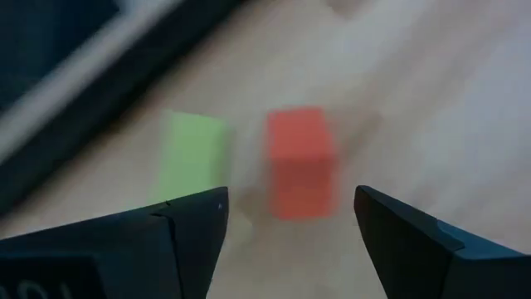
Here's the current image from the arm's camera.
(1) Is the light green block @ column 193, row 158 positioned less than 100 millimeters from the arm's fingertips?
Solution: yep
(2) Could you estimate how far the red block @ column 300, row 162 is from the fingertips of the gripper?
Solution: about 0.027 meters
